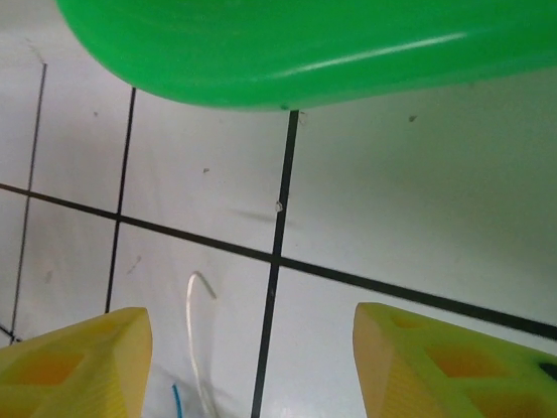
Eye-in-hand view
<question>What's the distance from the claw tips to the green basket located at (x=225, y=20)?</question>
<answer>6.8 centimeters.</answer>
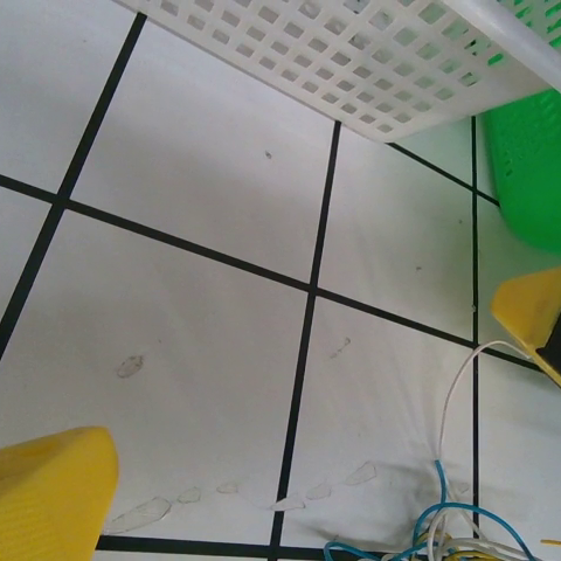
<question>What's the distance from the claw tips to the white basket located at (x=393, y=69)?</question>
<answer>14.7 centimeters.</answer>
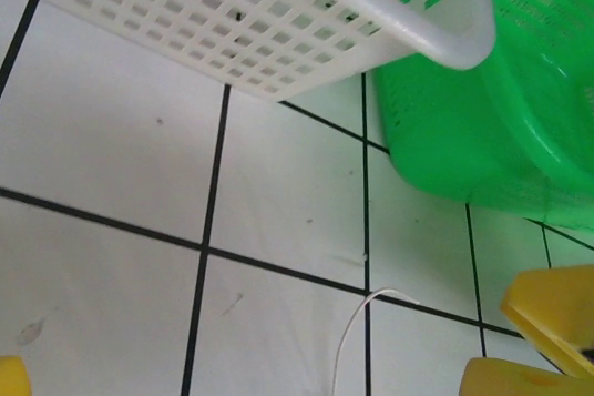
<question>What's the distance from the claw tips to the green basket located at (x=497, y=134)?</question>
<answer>18.8 centimeters.</answer>
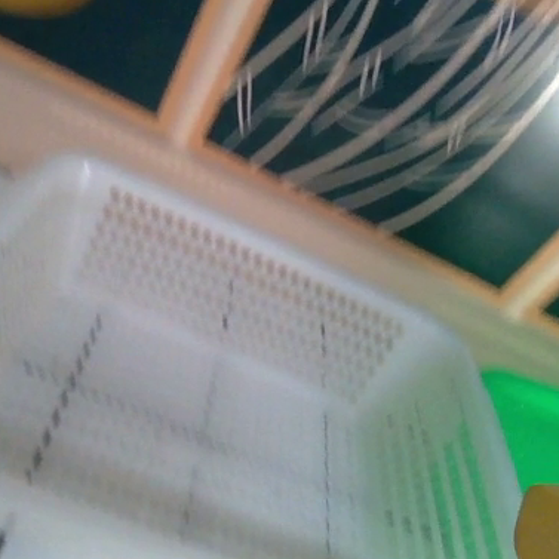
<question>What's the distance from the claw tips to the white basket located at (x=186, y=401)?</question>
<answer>33.4 centimeters.</answer>
